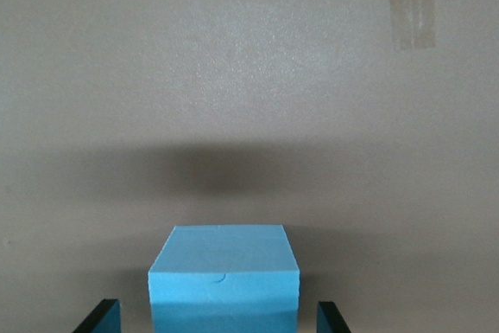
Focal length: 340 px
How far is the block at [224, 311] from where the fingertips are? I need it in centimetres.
2.8 centimeters.
